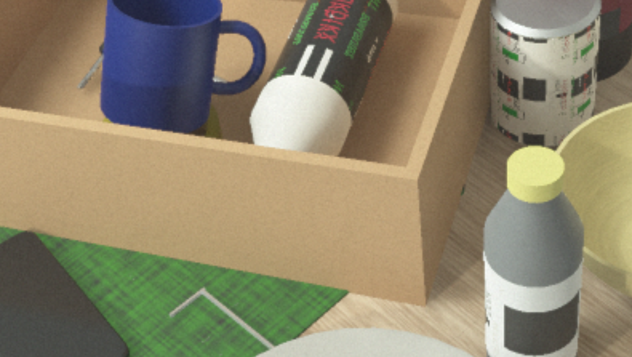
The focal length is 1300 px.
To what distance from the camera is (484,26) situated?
3.014 feet

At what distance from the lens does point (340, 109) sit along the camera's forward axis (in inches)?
36.47

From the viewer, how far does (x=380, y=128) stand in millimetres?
982

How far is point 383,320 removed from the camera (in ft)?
2.82

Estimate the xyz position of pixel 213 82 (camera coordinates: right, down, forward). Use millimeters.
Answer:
(-76, -71, 960)

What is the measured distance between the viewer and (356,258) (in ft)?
2.79

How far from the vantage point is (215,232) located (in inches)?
34.51

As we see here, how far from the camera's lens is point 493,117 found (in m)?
0.97

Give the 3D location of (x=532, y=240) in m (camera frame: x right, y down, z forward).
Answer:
(0.117, 0.034, 0.720)

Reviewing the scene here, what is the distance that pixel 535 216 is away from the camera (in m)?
0.71

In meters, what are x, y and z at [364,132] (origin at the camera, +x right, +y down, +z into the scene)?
(0.036, -0.035, 0.982)

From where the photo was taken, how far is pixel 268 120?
91.5 centimetres

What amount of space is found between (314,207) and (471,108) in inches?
6.21

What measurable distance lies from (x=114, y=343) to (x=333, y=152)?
8.17 inches
